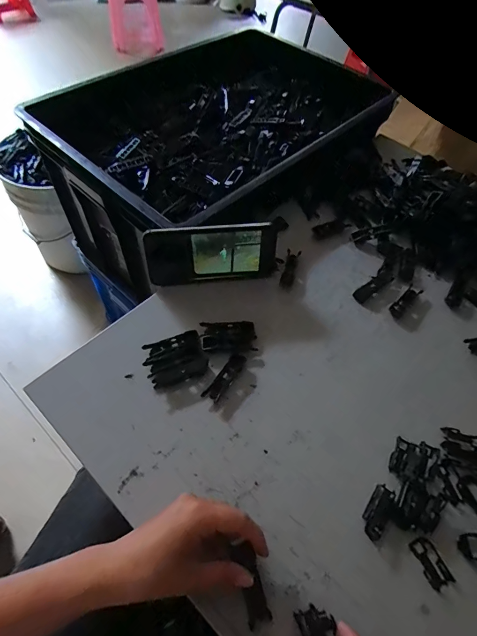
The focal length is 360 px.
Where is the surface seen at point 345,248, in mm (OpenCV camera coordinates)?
(162, -104, 542)

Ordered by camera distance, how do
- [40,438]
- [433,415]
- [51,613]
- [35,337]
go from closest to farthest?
[51,613] → [433,415] → [40,438] → [35,337]

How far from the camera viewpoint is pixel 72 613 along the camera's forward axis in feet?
0.861

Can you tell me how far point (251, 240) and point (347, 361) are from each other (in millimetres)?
194

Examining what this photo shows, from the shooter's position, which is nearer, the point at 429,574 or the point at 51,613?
the point at 51,613

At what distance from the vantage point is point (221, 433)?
39.2 cm

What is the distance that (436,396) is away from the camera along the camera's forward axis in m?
0.422

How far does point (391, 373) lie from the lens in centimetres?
43.3

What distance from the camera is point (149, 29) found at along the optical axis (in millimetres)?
2089

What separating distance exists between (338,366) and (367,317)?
0.293 ft

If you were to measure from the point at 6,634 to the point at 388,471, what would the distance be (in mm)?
346

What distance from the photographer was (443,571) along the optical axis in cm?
33.3

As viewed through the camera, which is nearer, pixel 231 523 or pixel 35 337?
pixel 231 523

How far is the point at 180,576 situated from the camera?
10.91 inches

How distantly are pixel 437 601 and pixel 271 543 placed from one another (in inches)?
6.02

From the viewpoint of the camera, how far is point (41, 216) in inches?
40.78

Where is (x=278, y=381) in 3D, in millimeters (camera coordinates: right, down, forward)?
(47, 76, 424)

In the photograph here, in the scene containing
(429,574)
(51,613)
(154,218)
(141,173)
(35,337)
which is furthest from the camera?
(35,337)

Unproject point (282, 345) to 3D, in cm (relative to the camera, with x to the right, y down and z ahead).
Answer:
(5.5, 3.5, 44.6)

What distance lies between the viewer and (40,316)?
3.646ft

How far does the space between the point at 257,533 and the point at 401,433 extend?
0.197 metres

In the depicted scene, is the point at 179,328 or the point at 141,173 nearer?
the point at 179,328

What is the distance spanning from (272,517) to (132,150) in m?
0.614
